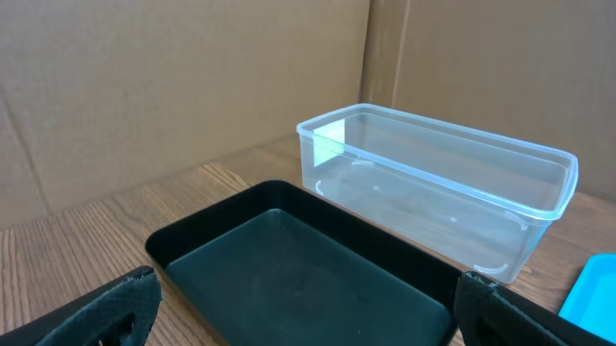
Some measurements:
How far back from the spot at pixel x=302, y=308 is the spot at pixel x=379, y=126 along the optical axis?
~253 millimetres.
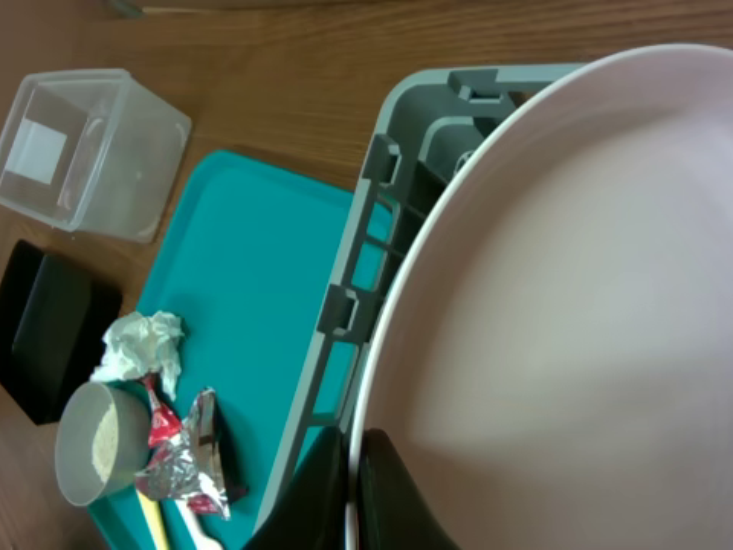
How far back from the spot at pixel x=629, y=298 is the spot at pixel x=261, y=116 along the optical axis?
~397 millimetres.
